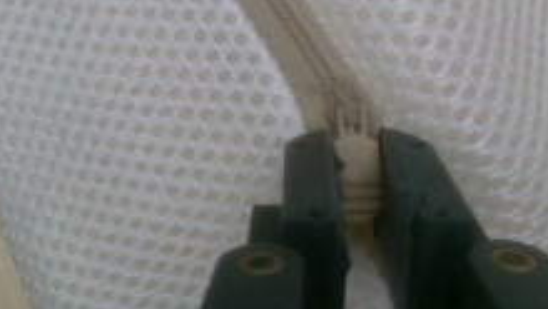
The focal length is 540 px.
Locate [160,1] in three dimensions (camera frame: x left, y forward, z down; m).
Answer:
(0.021, 0.099, -0.028)

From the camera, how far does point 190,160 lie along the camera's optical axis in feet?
0.32

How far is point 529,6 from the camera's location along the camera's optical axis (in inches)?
4.44

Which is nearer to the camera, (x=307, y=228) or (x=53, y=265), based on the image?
(x=307, y=228)

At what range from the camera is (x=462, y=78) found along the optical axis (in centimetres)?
10.0

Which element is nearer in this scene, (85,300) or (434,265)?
(434,265)

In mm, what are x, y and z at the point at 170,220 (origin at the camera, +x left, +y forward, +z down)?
(18, 96, 11)

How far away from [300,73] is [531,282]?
51mm

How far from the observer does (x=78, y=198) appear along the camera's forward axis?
0.10 meters

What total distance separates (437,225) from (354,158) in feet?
0.08

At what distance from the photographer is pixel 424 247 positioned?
0.07m

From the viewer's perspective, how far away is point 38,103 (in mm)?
107

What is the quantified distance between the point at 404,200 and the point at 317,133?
0.071 feet

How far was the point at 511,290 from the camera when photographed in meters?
0.06

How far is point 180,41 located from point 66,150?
0.097 feet

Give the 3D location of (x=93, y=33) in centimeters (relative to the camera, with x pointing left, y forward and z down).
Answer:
(3.4, 10.3, -2.3)

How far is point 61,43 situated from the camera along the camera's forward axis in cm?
10.6

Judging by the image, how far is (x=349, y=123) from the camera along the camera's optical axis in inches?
3.79

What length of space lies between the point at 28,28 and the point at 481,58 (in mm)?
91

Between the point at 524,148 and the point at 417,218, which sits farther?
the point at 524,148
